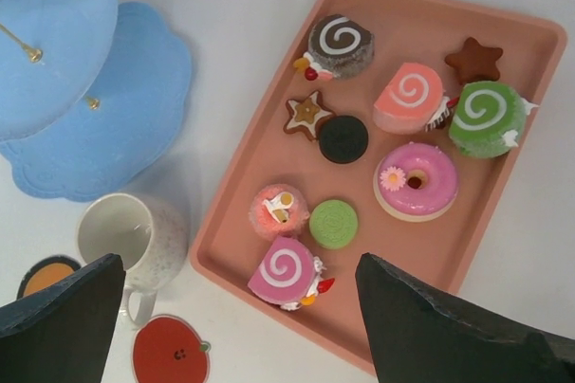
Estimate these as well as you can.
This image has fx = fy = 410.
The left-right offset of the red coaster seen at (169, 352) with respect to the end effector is 3 inches to the left.
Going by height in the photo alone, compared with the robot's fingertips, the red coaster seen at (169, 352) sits lower.
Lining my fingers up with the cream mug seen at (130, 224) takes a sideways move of 4 inches to the left.
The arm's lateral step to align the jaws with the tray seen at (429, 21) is 7 inches to the right.
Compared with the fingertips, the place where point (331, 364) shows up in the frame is lower.
